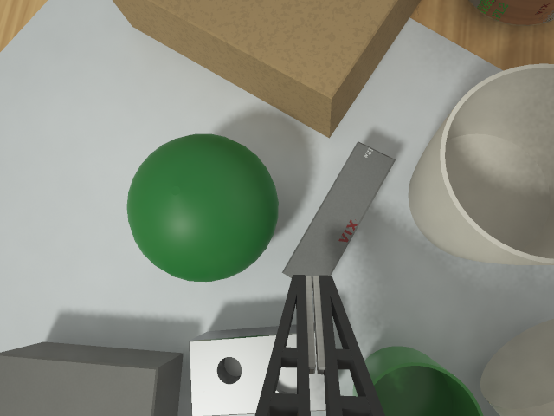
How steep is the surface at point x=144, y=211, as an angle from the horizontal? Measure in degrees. 26°
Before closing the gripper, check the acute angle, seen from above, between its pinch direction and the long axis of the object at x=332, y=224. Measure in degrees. 61°
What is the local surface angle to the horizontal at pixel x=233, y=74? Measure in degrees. 90°
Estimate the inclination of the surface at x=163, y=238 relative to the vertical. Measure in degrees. 54°
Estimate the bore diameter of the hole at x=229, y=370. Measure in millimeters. 11 millimetres
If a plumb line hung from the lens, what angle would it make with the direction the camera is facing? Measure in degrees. 13°
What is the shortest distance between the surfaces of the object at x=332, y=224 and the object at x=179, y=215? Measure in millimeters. 12 millimetres
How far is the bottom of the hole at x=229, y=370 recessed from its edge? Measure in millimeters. 12 millimetres
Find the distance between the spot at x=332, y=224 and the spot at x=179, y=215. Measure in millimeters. 69 millimetres
